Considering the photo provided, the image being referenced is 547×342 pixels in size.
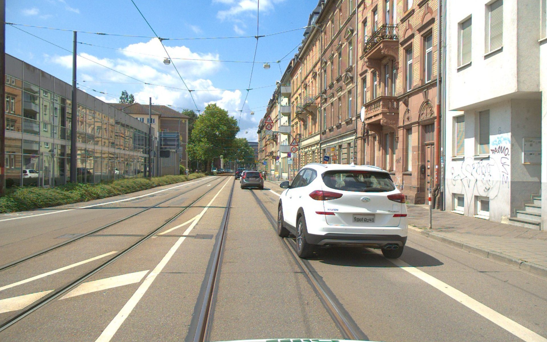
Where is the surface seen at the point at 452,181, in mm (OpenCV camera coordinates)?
(6563, 375, 16817)

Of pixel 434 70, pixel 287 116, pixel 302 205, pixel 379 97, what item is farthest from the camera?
pixel 287 116

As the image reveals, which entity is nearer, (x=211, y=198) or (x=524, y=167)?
(x=524, y=167)

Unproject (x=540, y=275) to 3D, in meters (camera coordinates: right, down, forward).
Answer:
(4.18, 1.55, 7.16)

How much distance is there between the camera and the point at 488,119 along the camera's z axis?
14.7 m

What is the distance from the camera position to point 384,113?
22394 mm

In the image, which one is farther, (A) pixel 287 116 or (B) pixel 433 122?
(A) pixel 287 116

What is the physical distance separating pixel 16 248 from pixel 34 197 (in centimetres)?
1059

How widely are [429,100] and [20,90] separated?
71.0 ft

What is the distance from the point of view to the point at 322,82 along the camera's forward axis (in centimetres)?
4249

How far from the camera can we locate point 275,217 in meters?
15.2

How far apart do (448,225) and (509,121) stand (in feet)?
11.1

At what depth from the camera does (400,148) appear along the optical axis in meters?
22.2

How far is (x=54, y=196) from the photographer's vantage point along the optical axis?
1976cm

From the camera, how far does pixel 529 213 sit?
12.7 m

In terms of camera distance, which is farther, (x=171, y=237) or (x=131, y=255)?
(x=171, y=237)

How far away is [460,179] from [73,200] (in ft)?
53.7

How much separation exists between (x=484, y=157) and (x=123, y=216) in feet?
37.8

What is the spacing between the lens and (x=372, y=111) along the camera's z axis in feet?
79.3

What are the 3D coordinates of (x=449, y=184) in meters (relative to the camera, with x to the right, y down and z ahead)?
(6.49, 0.47, 16.95)

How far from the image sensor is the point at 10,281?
6029 mm

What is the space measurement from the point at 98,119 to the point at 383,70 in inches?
1039

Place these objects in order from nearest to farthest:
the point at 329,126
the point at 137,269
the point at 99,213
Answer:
1. the point at 137,269
2. the point at 99,213
3. the point at 329,126
